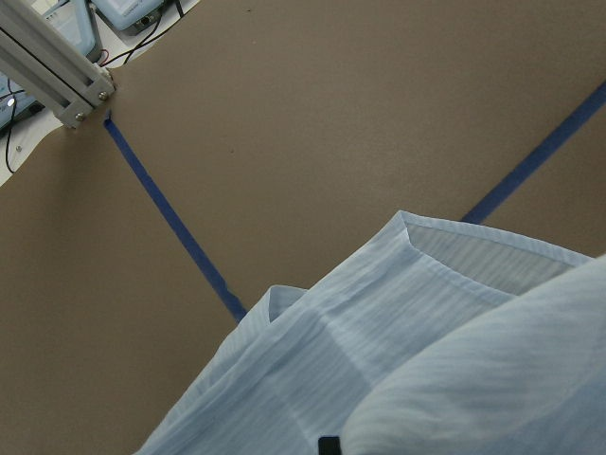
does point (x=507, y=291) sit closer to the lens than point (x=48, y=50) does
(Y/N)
Y

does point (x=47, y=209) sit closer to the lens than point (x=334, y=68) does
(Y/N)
N

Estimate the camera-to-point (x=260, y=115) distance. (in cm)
Approximately 37.3 cm.

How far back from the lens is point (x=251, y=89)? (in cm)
Somewhere near 39.3 cm.

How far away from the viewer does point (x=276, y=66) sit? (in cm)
It's roughly 39.3 cm from the lens.

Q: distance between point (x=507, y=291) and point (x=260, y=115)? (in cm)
I'd say 23.9 cm.

